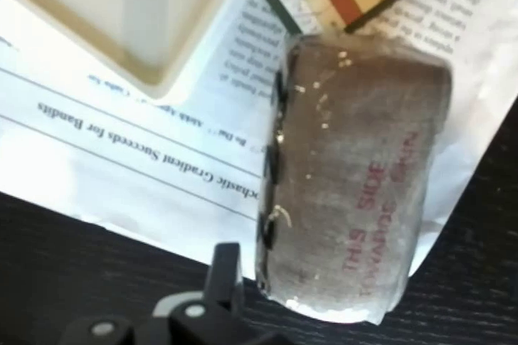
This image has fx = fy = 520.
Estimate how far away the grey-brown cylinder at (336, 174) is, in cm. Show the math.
Real span ≈ 4.8 cm
Edges: (264, 164), (428, 187)
Apparent span = √((428 - 264)² + (187 - 164)²) = 166 px
Distance from the camera = focal length · real span / apparent span = 520 · 4.8 / 166 = 15.0 cm
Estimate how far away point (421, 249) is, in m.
0.20
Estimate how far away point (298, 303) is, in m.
0.16
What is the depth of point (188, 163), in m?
0.19
